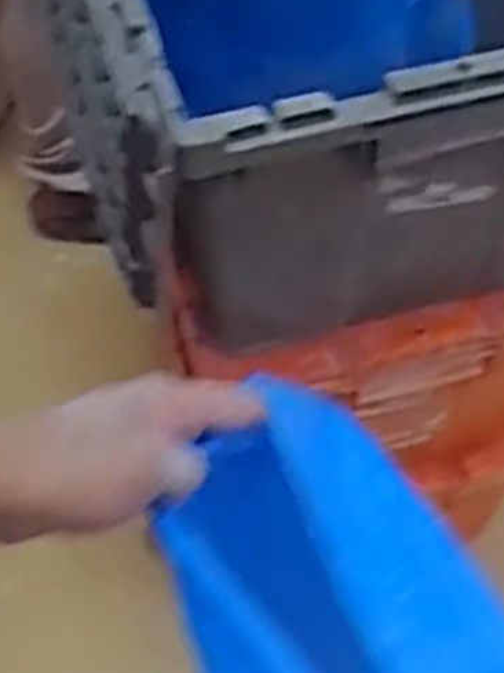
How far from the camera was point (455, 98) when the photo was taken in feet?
2.190

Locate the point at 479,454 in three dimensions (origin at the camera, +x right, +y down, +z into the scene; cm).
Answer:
(27.4, 14.1, 119.9)

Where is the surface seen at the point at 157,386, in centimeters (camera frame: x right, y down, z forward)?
(-4.0, 2.1, 43.2)

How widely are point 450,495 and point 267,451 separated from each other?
820 millimetres

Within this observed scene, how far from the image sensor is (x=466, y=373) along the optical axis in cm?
97.4

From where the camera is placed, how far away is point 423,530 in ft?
1.366

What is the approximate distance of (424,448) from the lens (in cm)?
118.2

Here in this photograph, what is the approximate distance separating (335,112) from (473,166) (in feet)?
0.506

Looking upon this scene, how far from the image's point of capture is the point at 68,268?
76.27 inches

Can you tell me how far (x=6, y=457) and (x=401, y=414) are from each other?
0.712 metres

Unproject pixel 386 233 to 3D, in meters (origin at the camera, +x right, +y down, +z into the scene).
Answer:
(0.109, -0.083, 0.811)

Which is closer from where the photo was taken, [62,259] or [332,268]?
[332,268]

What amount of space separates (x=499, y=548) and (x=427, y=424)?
932 millimetres

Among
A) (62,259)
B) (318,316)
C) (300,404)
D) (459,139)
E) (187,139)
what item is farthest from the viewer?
(62,259)

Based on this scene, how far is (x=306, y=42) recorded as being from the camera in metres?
0.943

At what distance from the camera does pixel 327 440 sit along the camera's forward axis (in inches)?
17.44

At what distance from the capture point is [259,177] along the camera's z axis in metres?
0.752

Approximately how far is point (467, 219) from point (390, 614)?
0.480m

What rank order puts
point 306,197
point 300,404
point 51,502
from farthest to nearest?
point 306,197 > point 300,404 > point 51,502

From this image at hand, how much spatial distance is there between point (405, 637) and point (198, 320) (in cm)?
56.2

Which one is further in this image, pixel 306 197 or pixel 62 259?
pixel 62 259

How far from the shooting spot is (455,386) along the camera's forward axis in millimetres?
1010

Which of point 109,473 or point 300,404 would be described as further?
point 300,404
